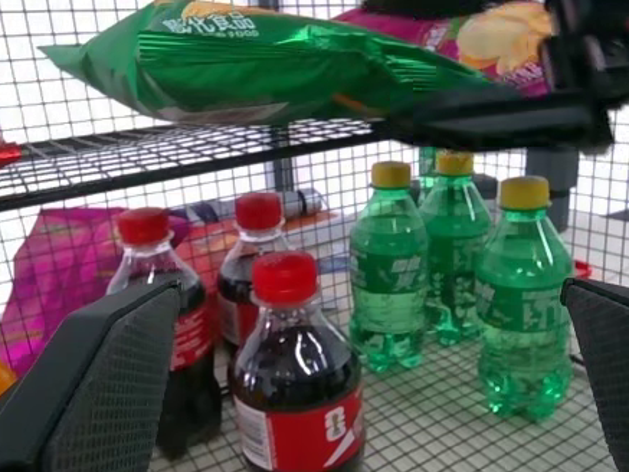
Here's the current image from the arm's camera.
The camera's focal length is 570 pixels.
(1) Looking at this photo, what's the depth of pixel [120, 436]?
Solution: 75 mm.
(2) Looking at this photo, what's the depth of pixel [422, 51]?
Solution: 193 mm.
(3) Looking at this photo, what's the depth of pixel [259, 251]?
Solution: 353 mm.
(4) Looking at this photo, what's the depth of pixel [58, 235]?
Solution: 492 mm.
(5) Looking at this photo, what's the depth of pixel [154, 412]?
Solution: 89 mm.
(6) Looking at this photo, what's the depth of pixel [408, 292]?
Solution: 411 mm.
